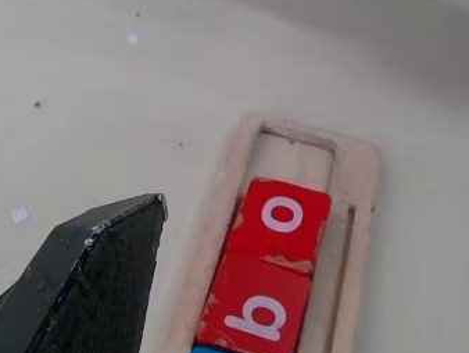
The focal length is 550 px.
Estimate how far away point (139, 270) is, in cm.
8.9
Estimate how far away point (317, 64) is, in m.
0.240
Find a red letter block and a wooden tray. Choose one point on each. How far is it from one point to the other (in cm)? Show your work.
Red letter block: at (256, 307), depth ≈ 17.7 cm
Wooden tray: at (274, 148), depth ≈ 21.4 cm
Offset in the image plane ≈ 5.3 cm
Depth offset = 21.4 - 17.7 = 3.7 cm
Distance = √(offset in the image plane² + depth offset²) = √(5.3² + 3.7²) = 6.5 cm
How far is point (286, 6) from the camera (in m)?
0.254
